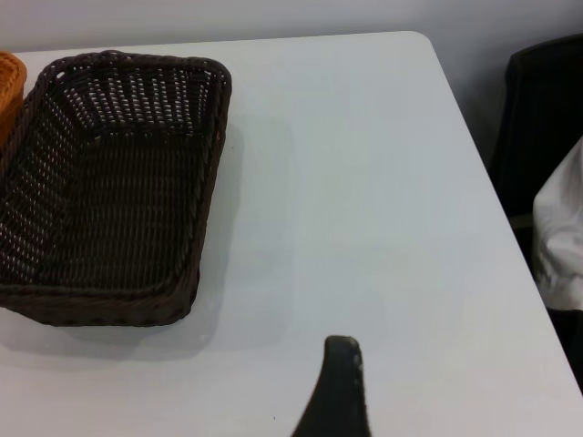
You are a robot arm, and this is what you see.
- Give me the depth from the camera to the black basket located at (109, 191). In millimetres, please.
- roughly 600 mm
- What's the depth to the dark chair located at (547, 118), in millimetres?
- roughly 896 mm
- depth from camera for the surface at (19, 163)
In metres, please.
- roughly 0.537 m
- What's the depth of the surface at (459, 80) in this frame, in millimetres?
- roughly 892 mm
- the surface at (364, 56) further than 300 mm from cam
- yes
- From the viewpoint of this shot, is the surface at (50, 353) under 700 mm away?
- yes
